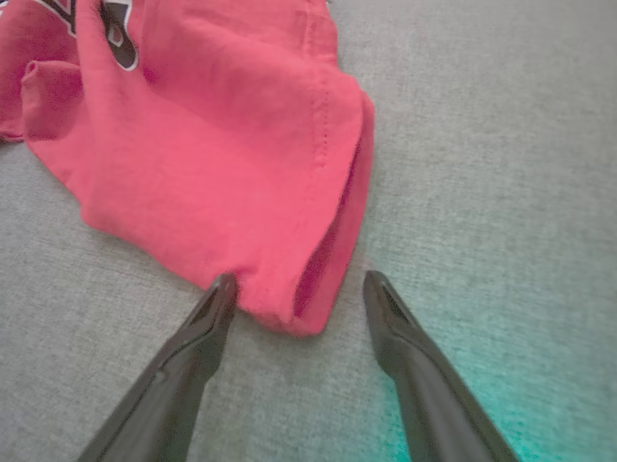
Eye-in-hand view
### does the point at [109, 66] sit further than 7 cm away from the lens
yes

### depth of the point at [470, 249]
Its depth is about 10.2 cm.

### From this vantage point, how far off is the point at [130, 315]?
Roughly 10.1 cm from the viewpoint.

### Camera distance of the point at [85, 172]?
I'd say 13.2 cm.

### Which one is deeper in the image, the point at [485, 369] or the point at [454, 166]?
The point at [454, 166], by depth.

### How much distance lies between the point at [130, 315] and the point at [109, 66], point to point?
About 12.0 cm apart.

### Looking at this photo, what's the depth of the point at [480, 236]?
The camera is 10.4 cm from the point at [480, 236].

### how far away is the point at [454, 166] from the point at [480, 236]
It's about 3.1 cm.

